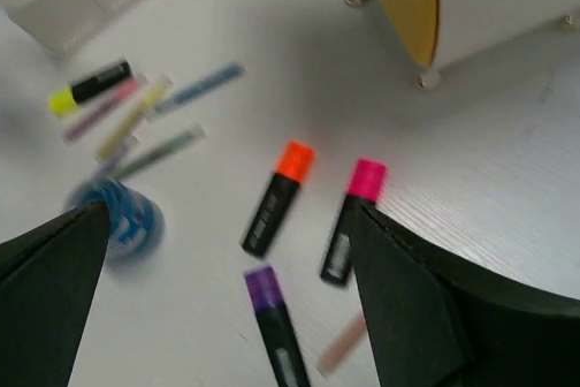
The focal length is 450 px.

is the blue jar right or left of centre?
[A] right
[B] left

B

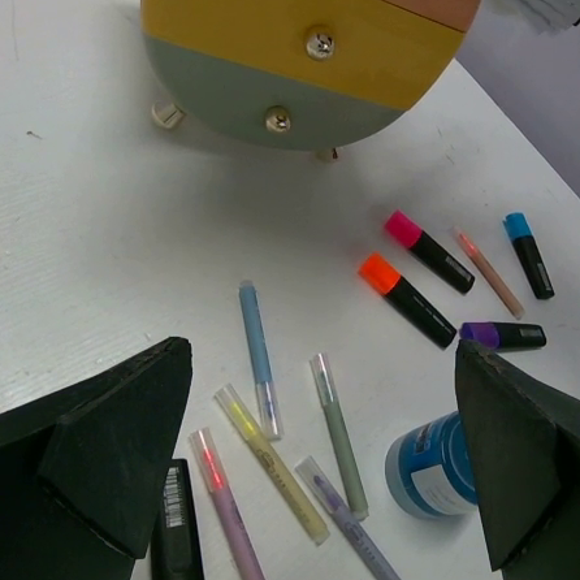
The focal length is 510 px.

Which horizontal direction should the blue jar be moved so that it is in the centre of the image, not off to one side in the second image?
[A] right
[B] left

B

